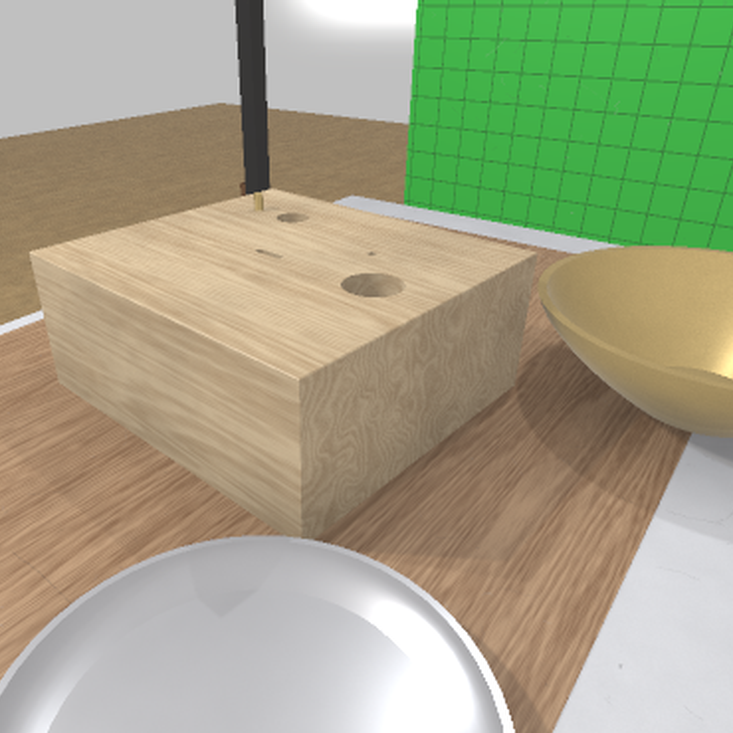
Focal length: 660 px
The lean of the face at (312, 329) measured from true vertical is 90°.
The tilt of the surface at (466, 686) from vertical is 50°.
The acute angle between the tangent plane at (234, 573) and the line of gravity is 57°.
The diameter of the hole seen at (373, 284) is 0.030 meters.
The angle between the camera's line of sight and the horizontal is 29°.
